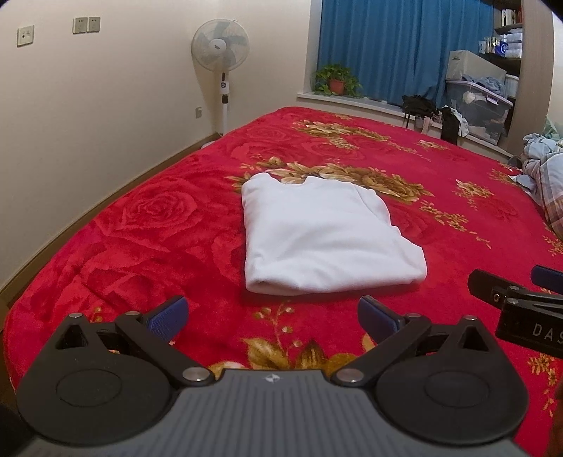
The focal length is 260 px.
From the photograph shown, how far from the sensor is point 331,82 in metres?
2.011

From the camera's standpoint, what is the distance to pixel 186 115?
5.823ft

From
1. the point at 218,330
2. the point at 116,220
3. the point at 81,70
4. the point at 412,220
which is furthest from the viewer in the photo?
the point at 81,70

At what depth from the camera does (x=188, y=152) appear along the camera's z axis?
192.7 cm

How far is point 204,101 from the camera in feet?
6.267

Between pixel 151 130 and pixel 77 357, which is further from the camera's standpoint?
pixel 151 130

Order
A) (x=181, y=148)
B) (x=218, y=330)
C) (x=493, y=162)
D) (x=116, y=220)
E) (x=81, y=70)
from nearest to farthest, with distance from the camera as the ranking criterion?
(x=218, y=330) < (x=116, y=220) < (x=81, y=70) < (x=493, y=162) < (x=181, y=148)

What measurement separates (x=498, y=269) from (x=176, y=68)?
6.567 feet

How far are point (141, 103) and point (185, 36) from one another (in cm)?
65.4

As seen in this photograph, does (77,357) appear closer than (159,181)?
Yes

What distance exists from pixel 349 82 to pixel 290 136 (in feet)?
5.295

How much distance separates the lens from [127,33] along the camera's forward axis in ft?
3.118

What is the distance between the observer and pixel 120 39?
0.931m

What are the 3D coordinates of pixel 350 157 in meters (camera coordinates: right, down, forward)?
(0.238, -0.245, 0.778)

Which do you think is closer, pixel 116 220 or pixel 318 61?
pixel 116 220

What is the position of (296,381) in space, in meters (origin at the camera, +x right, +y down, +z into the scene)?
(0.005, 0.037, 0.058)

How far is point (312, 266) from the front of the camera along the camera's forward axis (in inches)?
12.23

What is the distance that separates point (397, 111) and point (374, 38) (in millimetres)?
913

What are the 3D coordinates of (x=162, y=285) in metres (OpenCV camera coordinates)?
(-0.140, 0.063, 0.303)

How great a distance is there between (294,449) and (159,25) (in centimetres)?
190.2

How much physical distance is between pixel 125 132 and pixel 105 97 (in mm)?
267

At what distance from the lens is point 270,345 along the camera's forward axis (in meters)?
0.254

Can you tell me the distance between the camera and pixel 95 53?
82.7 cm
